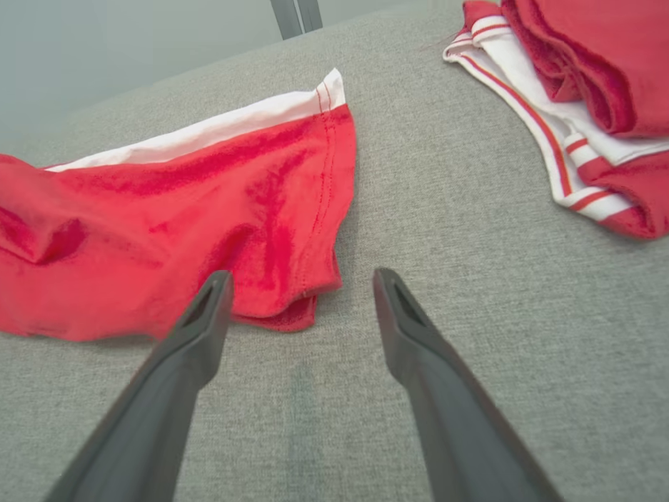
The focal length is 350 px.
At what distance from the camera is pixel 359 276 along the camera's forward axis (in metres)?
0.167

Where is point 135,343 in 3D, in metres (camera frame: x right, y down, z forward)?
(-0.102, 0.048, 0.170)

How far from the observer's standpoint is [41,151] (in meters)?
0.323

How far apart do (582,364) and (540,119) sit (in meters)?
0.125

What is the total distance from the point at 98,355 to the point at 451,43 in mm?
304

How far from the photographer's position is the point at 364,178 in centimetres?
19.8

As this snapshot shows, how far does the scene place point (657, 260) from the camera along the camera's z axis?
15.0 cm

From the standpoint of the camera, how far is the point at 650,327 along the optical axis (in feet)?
0.457

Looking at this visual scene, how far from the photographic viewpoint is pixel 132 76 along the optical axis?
0.631 metres

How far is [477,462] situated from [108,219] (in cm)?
19.6

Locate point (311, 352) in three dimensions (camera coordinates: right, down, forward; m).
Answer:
(-0.010, 0.044, 0.153)

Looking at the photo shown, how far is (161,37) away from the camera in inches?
23.04

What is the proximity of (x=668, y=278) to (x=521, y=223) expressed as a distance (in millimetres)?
55

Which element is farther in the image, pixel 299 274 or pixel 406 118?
pixel 406 118

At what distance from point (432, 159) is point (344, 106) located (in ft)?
0.195

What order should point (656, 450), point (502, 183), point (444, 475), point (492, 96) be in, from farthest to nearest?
point (492, 96), point (502, 183), point (656, 450), point (444, 475)

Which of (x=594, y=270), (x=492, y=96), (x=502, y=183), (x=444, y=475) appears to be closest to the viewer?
(x=444, y=475)

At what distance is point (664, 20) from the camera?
0.188 metres

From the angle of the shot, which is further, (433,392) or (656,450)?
(656,450)

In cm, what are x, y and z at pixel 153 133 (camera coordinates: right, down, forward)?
(-15.1, -9.9, 27.8)

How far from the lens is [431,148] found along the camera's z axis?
0.201 metres

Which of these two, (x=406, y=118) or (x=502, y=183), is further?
(x=406, y=118)

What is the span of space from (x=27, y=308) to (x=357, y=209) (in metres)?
0.185
